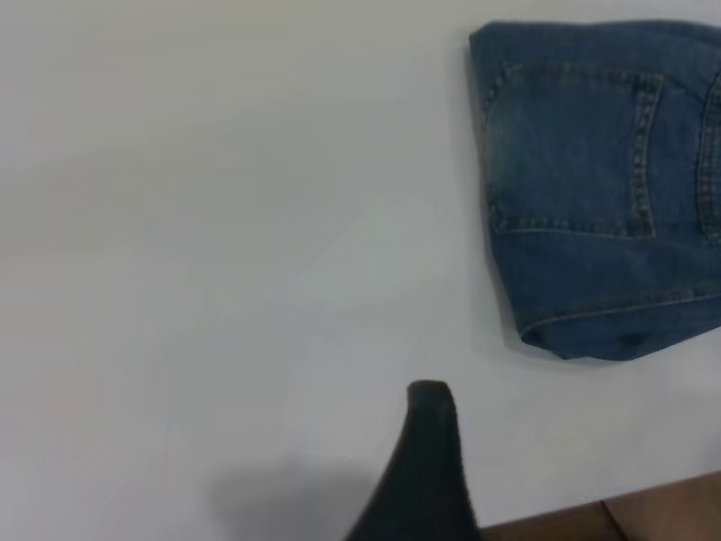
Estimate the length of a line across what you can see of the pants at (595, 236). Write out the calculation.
True span: about 23.4 cm
Opposite edges: (595, 24), (595, 357)
Span in the image = 357 - 24 = 333 px
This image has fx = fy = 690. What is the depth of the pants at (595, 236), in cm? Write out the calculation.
Depth = focal length * true span / span in the image = 690 * 23.4 / 333 = 48.5 cm
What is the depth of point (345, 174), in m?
0.491
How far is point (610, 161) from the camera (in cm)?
48.0
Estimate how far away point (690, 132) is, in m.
0.491
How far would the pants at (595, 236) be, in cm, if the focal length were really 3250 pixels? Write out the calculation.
Depth = focal length * true span / span in the image = 3250 * 23.4 / 333 = 228.4 cm
